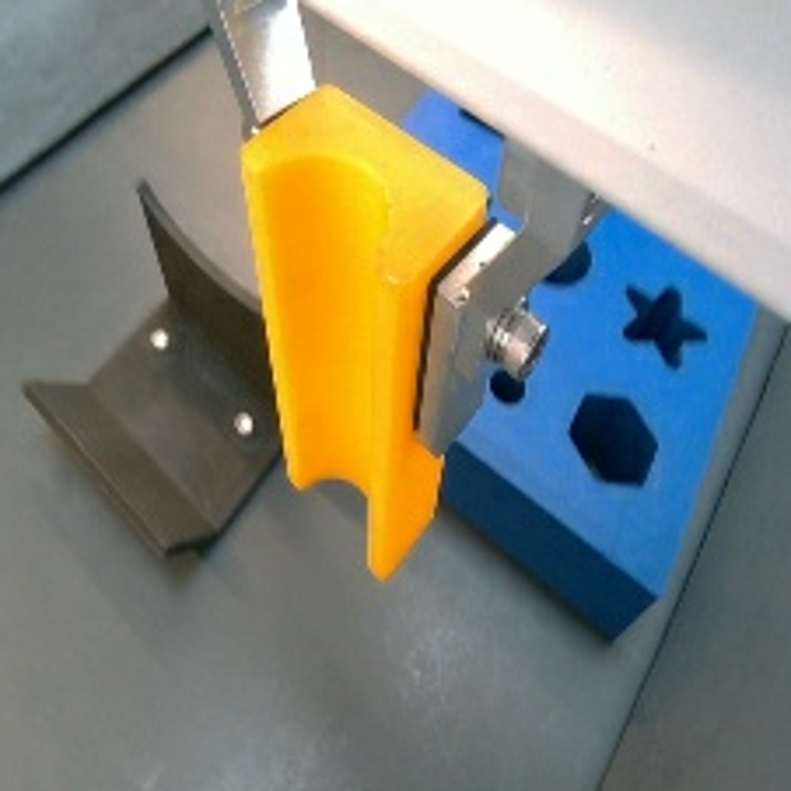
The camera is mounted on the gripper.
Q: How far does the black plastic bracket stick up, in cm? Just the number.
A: 5.6
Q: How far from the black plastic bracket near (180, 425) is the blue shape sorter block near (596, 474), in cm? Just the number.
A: 24.4
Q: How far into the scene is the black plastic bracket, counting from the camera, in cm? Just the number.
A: 32.4
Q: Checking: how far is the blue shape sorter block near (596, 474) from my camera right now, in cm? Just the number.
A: 31.4
